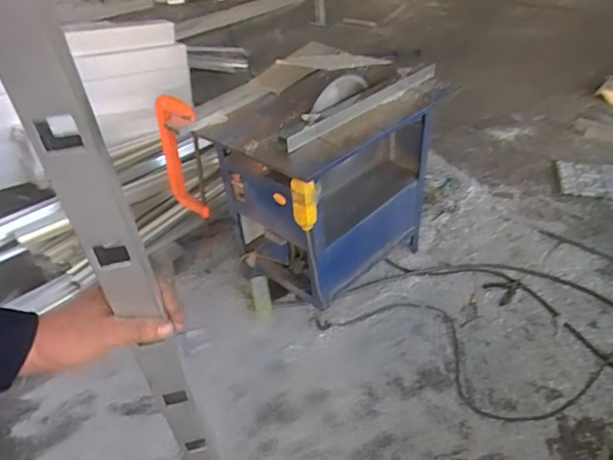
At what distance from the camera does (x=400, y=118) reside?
4.290 feet

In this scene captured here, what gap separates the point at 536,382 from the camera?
1357mm

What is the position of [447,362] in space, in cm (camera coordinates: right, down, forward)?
(40.6, 38.1, 142.6)

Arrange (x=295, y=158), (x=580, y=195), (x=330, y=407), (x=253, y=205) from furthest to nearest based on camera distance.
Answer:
(x=580, y=195)
(x=253, y=205)
(x=330, y=407)
(x=295, y=158)

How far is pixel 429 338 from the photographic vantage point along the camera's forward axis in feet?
4.959

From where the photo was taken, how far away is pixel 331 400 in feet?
4.436

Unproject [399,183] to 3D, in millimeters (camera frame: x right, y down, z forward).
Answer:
(288, -143, 1545)

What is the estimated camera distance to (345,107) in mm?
1291

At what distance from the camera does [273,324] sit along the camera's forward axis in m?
1.566

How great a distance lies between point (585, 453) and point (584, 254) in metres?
0.725

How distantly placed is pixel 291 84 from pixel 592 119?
1557 millimetres

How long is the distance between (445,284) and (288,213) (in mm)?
621

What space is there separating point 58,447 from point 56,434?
0.041 m

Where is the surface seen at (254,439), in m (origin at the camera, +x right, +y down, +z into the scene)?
(-0.136, 0.543, 1.284)

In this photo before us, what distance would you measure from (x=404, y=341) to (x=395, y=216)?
0.387 meters

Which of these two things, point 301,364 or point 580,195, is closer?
point 301,364

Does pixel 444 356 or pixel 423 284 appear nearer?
pixel 444 356

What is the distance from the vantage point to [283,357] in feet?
4.814

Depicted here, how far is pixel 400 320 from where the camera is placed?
155.5 cm

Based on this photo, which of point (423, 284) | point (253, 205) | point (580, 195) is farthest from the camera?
point (580, 195)

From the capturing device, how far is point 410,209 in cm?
159.5

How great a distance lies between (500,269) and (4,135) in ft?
6.187
